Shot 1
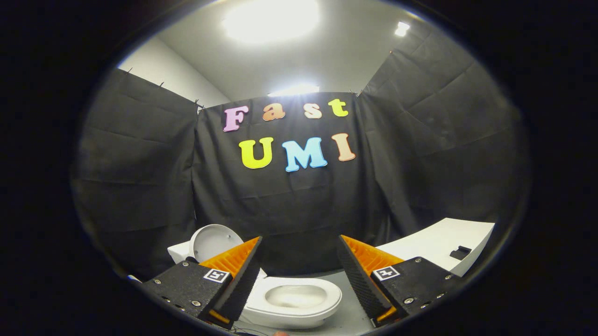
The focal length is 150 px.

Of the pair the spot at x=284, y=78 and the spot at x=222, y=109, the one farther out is the spot at x=284, y=78.
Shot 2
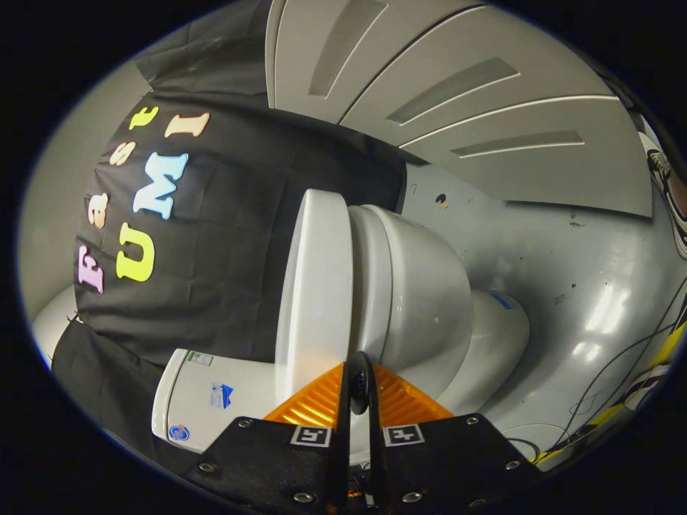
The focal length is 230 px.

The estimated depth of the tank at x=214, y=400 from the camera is 0.3 metres.
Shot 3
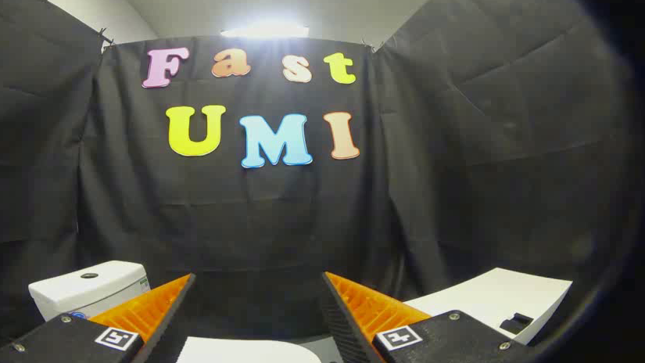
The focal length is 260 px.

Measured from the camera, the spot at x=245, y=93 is 1.3 metres away.
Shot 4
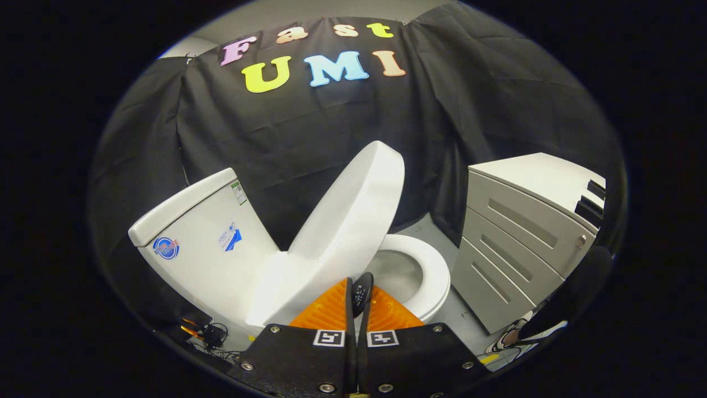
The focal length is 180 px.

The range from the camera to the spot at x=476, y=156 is 0.8 metres.
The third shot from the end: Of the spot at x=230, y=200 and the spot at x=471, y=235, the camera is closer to the spot at x=471, y=235.
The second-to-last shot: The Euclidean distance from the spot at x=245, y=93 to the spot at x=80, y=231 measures 1.2 metres.
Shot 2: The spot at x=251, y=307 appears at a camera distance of 1.0 metres.
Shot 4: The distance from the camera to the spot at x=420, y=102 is 0.9 metres.
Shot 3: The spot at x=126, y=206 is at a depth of 0.9 metres.
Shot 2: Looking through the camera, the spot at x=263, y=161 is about 0.9 metres away.
